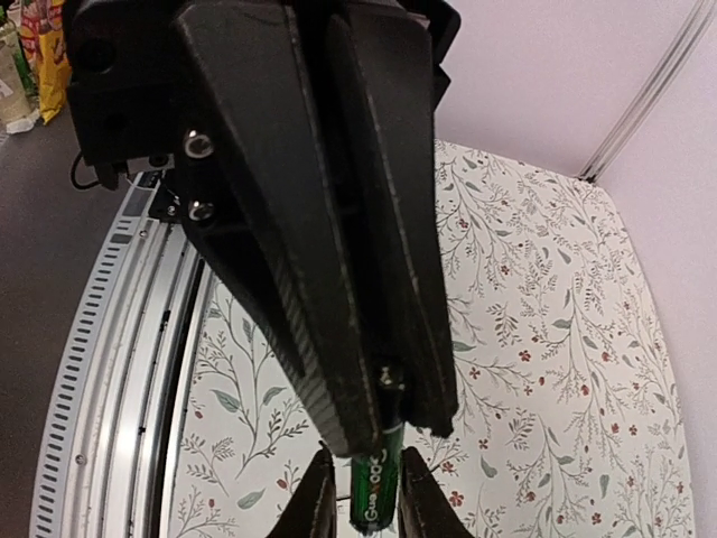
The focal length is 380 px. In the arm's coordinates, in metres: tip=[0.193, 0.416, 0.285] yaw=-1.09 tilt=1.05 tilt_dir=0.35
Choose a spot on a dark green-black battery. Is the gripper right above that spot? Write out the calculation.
Dark green-black battery: at (374, 473)
Where the gripper would land: (365, 461)
Error right in the picture ≈ -0.005 m, after correcting for the viewing angle (in raw pixels, the point is right of the landing spot)
Error up in the picture ≈ -0.005 m
Picture right, in the arm's axes = (cos(yaw), sin(yaw)) = (cos(-1.09), sin(-1.09)) = (0.462, -0.887)
Picture up, in the arm's axes = (-sin(yaw), cos(yaw)) = (0.887, 0.462)
Move = error right · picture right + error up · picture up = -0.005 · (0.462, -0.887) + (-0.005) · (0.887, 0.462) = (-0.007, 0.002) m
Target = tip + move = (0.193, 0.416) + (-0.007, 0.002) = (0.186, 0.418) m
Length of the move = √((-0.007)² + 0.002²) = 0.007 m
Lined up (within 0.02 m)? 0.007 < 0.02, so yes
